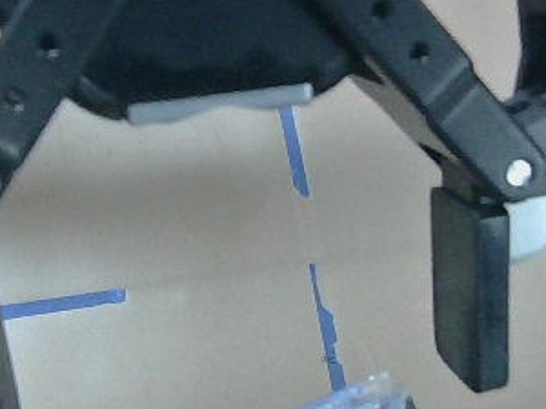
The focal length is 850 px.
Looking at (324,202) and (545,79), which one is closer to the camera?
(545,79)

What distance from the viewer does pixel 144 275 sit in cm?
59.3

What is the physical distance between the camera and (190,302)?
0.587 metres

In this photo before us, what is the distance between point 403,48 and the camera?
149 mm

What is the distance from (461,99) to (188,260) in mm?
458

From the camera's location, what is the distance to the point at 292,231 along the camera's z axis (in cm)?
60.8

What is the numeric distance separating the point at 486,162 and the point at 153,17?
0.216 feet

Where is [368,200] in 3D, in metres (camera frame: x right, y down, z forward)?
(0.070, -0.002, 0.619)

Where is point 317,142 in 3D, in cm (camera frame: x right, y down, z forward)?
(3.3, -4.6, 63.3)

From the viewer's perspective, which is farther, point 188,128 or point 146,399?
point 188,128

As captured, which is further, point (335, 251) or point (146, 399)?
point (335, 251)

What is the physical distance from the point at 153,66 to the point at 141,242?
1.509ft

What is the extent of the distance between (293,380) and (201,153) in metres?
0.180

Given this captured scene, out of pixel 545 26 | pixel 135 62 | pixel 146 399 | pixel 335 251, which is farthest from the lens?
pixel 335 251

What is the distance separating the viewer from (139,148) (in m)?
0.625

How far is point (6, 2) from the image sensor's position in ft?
0.462

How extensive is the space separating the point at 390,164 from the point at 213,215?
0.136 metres

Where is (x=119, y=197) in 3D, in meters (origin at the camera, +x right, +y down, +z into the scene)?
(-0.110, -0.005, 0.612)

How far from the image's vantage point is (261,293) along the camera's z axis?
591mm

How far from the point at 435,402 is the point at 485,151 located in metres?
0.443

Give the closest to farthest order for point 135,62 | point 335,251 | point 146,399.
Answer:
point 135,62, point 146,399, point 335,251

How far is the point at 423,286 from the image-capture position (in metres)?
0.598

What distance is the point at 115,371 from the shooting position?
56.9 centimetres
